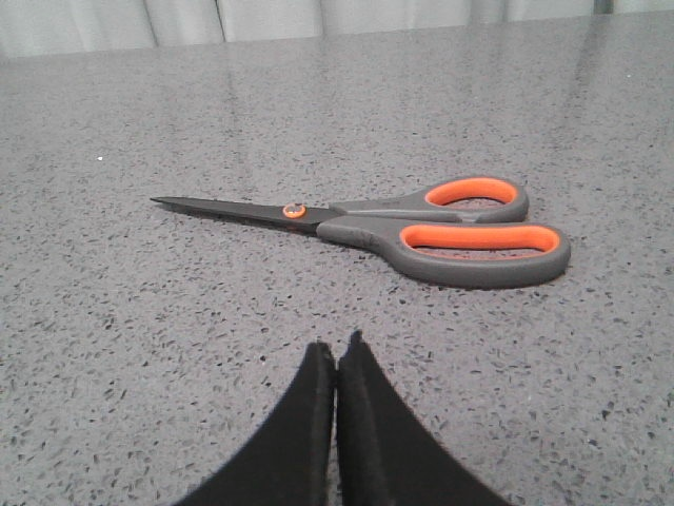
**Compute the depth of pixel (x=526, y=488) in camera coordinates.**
roughly 14.0 cm

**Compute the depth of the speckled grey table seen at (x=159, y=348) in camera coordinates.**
roughly 19.1 cm

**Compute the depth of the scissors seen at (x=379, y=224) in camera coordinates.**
roughly 23.5 cm

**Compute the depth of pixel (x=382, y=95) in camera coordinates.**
roughly 40.3 cm

